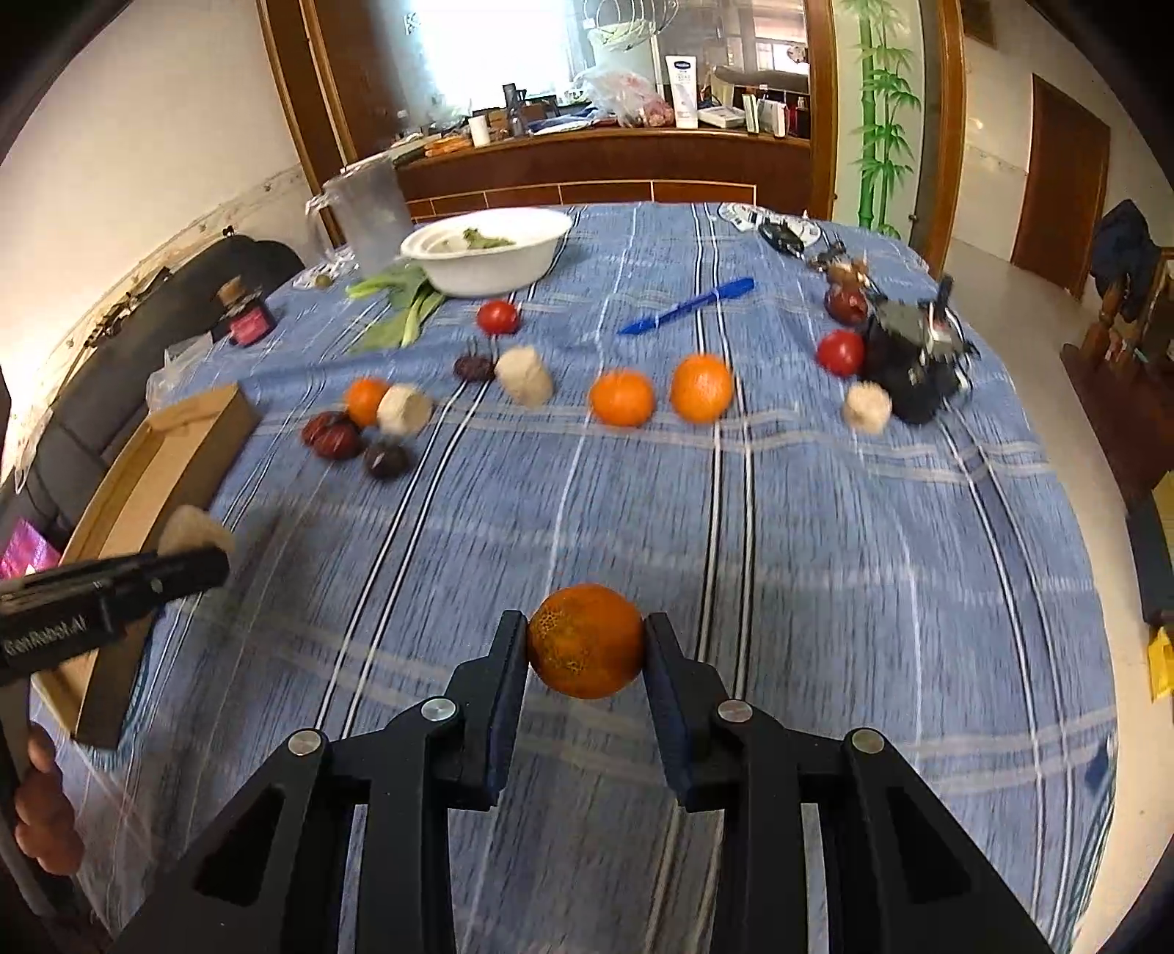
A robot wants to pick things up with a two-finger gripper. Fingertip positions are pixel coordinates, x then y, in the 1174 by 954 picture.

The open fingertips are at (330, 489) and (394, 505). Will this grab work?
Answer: No

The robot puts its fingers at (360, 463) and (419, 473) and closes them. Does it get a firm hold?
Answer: Yes

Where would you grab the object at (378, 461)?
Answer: [[340, 474], [446, 456]]

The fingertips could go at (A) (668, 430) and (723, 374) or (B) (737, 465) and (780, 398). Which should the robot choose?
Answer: A

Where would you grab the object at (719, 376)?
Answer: [[661, 376], [742, 431]]

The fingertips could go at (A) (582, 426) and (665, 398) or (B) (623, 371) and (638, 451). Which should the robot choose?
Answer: B

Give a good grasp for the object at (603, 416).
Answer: [[585, 386], [649, 439]]

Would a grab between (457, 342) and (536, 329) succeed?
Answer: No

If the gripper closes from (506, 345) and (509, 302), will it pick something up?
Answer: No

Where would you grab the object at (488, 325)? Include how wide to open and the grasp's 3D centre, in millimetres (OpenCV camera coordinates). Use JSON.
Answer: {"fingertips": [[473, 333], [523, 313]], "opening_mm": 41, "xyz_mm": [-60, -136, 312]}

